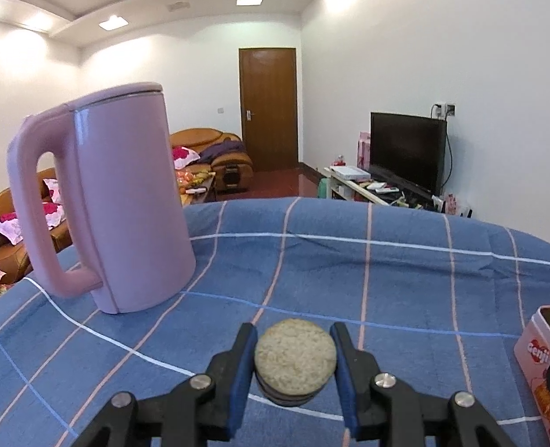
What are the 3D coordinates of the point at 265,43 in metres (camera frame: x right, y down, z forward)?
(-0.202, -2.852, 3.544)

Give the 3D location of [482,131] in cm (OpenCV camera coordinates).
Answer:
(106.2, -53.7, 104.7)

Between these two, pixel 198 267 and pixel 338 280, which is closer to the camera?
pixel 338 280

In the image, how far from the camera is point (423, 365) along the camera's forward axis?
16.0cm

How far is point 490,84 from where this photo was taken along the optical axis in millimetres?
907

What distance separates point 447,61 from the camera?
1157 mm

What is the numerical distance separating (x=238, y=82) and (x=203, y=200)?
288.7cm

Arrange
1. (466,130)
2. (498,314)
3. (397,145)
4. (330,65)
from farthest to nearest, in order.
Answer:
(330,65), (397,145), (466,130), (498,314)

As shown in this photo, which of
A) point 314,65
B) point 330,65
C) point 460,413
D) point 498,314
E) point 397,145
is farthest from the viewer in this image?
point 314,65

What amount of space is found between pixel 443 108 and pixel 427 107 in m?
0.177

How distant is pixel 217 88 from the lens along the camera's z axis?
367.0cm

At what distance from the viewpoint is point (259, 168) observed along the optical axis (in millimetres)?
4247

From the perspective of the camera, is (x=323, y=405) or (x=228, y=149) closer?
(x=323, y=405)

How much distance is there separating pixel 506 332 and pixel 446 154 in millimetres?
1500

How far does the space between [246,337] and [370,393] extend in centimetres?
5.3

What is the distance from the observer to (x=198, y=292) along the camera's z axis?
263mm

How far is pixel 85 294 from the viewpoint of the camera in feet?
0.843

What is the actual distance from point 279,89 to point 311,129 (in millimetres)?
900

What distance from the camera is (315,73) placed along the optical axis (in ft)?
10.727

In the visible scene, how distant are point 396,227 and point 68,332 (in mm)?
365

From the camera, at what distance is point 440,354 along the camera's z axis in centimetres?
16.5

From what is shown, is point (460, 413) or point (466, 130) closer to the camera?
point (460, 413)

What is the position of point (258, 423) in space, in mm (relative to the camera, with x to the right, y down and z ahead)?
(-12, 121, 131)
